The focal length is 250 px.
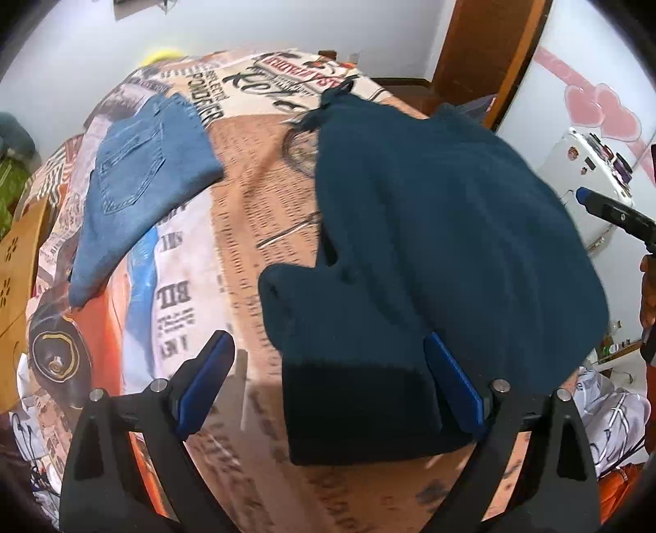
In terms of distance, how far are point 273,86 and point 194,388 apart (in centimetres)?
52.1

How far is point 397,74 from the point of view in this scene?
1625 millimetres

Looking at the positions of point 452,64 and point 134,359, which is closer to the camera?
point 134,359

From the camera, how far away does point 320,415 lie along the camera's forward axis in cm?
11.1

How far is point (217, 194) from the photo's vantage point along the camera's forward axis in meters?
0.214

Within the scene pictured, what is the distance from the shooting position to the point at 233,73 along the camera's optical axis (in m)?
0.428

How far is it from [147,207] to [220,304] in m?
0.145

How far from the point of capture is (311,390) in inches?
4.55

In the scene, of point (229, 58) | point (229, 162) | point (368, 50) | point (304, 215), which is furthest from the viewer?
point (368, 50)

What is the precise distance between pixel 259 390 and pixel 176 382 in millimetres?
57

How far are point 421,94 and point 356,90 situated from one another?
180.0 centimetres

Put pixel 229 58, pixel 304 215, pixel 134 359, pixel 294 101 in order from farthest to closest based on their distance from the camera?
pixel 229 58 > pixel 294 101 > pixel 304 215 > pixel 134 359

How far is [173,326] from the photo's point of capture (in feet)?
0.462

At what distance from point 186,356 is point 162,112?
355mm

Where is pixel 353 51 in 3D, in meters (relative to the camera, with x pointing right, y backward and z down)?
(0.174, -1.299, -1.501)

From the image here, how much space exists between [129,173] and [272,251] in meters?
0.230

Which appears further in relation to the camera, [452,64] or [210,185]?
[452,64]

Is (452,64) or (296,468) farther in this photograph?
(452,64)

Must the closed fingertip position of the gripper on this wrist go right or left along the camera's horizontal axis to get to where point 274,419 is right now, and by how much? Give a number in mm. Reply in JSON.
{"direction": "left", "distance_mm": 28}

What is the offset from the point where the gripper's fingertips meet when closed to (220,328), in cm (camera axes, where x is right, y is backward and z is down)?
(-6.7, -1.2, 0.5)

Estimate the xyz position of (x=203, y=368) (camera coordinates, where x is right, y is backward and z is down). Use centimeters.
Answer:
(-4.9, -8.4, 4.1)

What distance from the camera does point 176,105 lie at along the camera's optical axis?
0.866 ft

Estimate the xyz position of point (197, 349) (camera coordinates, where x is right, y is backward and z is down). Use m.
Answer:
(-0.081, -0.133, 0.052)

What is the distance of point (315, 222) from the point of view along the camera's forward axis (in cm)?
20.9

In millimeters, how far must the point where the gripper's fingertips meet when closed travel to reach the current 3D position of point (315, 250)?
74

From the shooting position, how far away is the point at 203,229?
0.624 feet

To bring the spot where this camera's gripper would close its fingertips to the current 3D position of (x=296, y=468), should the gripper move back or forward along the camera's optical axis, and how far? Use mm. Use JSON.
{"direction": "back", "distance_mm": 33}
